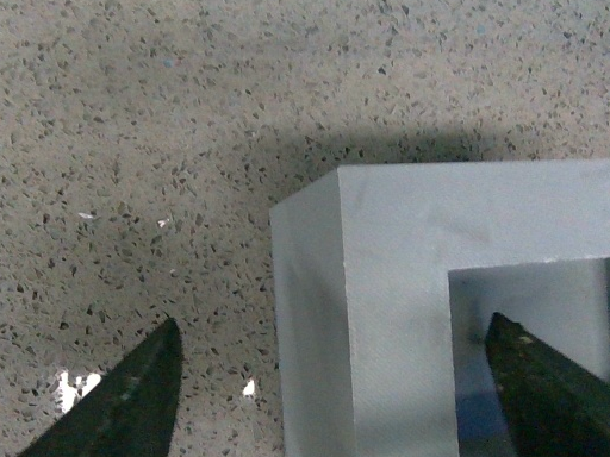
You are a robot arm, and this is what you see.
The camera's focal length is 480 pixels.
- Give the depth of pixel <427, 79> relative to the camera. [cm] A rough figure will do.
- Close to 18 centimeters.
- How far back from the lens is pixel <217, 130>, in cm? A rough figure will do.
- Approximately 16 centimeters.
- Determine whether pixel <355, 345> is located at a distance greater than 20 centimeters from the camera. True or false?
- False.
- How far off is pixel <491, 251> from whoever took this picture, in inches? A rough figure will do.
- I'd estimate 4 inches.
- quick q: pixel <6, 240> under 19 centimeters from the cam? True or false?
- True.
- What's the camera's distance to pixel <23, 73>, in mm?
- It's 145 millimeters away.
